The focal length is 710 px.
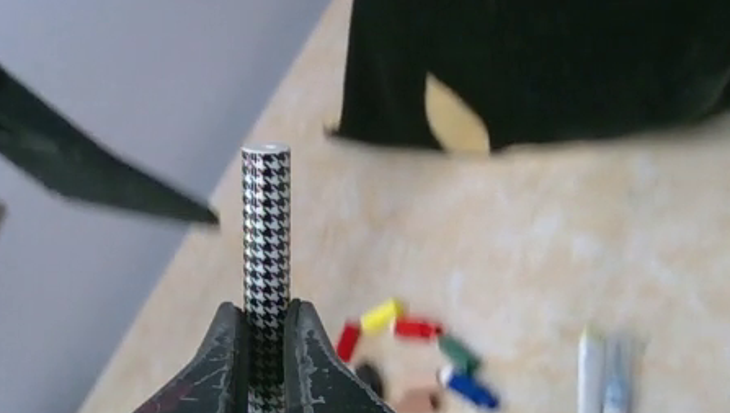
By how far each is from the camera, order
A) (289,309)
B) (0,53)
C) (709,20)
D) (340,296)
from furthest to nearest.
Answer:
(0,53) → (340,296) → (709,20) → (289,309)

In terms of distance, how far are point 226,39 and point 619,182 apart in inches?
19.79

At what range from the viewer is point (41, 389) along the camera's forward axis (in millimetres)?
734

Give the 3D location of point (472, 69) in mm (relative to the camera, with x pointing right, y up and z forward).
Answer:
(69, 90, 473)

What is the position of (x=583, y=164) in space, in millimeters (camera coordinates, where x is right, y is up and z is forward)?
(140, 27, 477)

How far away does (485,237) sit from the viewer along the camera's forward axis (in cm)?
49.5

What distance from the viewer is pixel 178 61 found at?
2.526ft

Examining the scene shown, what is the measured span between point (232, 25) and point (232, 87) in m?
0.07

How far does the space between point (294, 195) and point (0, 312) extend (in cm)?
33.3

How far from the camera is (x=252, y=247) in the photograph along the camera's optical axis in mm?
128

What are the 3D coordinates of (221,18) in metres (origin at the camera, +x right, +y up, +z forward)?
(-0.165, 0.213, 0.793)

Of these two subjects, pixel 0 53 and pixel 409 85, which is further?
pixel 0 53

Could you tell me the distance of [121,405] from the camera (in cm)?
66.8

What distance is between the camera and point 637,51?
1.266 feet

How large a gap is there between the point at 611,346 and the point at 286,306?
0.31m

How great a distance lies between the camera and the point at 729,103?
41.3 cm

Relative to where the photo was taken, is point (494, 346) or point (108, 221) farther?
point (108, 221)

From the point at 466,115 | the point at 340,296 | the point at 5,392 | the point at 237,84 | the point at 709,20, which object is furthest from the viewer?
the point at 237,84

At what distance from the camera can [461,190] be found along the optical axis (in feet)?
1.75

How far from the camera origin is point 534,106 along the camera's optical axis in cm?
47.2

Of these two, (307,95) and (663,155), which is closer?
(663,155)

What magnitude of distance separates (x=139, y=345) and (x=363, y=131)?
0.33 m

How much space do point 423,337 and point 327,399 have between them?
389 millimetres
